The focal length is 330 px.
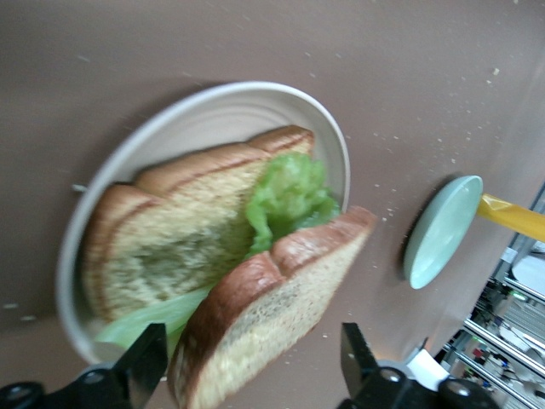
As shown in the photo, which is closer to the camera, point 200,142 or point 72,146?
point 72,146

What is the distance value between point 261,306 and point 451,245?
534mm

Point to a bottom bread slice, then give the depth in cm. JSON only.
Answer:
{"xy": [170, 231], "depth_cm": 16.1}

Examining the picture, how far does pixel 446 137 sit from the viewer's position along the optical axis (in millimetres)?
405

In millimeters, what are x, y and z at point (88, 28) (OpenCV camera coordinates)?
(-73, -70, 127)

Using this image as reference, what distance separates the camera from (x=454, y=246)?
57.9 cm

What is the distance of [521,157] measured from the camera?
747 millimetres

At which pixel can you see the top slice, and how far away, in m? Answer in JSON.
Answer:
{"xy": [272, 314], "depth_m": 0.158}

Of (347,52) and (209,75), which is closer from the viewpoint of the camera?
(209,75)

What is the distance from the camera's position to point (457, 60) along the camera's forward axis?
0.34m

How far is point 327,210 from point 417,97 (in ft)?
0.58

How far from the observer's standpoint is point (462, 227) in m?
0.57

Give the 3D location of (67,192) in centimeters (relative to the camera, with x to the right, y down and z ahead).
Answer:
(-9.3, -0.7, 14.7)

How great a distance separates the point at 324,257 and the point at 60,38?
0.15 m

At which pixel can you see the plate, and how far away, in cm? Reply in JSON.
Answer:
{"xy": [213, 106], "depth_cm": 16.5}

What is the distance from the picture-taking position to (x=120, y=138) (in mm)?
152

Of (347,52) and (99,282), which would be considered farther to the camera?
(347,52)

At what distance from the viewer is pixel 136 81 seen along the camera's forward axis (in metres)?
0.15

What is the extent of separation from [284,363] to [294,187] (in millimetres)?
264

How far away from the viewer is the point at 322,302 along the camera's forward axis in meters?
0.21

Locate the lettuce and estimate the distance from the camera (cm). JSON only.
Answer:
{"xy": [289, 195], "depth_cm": 19.9}
